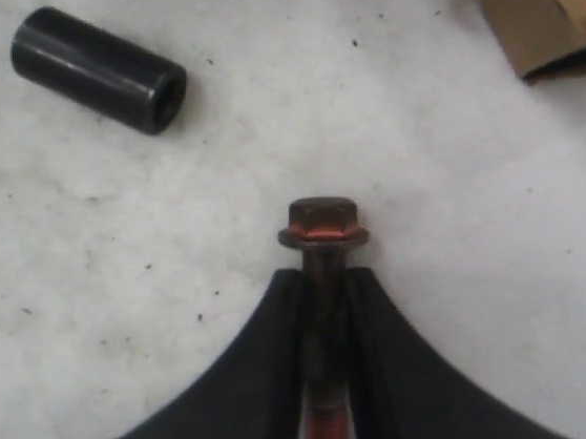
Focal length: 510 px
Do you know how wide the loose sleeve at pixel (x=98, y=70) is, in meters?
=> That'd be about 0.017 meters.
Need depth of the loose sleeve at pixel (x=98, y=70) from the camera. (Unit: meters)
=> I'd say 0.112 meters.
